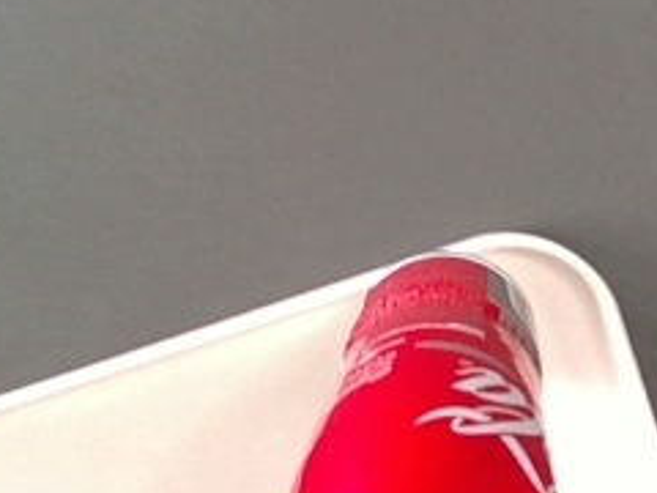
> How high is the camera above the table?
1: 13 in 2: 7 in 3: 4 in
1
